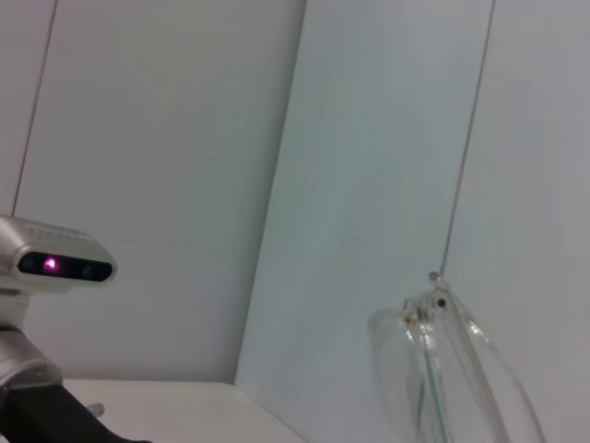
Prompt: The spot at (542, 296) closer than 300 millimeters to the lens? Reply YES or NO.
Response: NO

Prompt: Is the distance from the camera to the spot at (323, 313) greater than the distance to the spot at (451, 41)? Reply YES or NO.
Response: YES

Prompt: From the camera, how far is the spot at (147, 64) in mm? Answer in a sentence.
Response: The distance from the camera to the spot at (147, 64) is 823 millimeters.

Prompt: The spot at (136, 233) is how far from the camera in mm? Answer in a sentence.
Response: Looking through the camera, the spot at (136, 233) is about 838 millimeters away.

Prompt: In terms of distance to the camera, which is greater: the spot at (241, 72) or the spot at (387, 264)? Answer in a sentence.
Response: Checking the spot at (241, 72) against the spot at (387, 264), the farther from the camera turns out to be the spot at (241, 72).

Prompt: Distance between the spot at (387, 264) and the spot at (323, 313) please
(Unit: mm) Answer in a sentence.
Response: The real-world distance between the spot at (387, 264) and the spot at (323, 313) is approximately 131 millimeters.

